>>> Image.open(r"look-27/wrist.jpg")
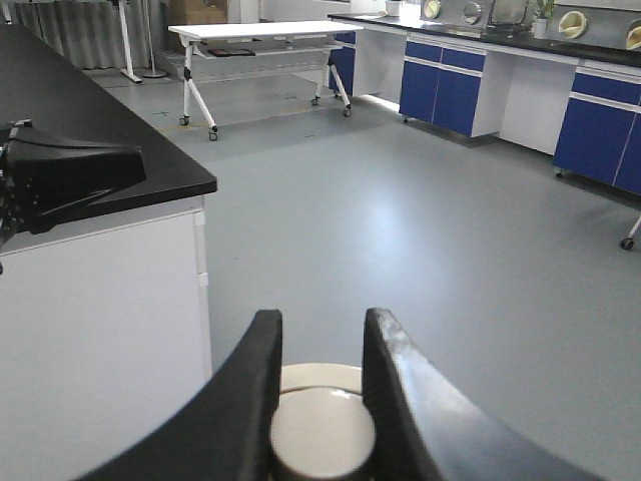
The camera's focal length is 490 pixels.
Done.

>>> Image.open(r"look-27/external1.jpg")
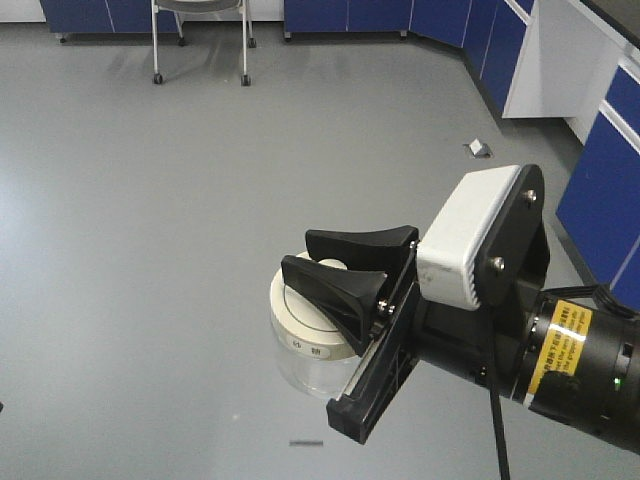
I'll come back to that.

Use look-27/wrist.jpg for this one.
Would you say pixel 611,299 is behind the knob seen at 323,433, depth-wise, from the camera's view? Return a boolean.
True
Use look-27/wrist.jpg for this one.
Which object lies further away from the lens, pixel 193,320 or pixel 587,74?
Pixel 587,74
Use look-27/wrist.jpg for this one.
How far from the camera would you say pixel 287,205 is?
Around 2.71 meters
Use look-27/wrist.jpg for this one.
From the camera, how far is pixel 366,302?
Around 1.93 meters
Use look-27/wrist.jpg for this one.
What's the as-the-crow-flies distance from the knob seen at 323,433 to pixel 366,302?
Around 1.87 meters
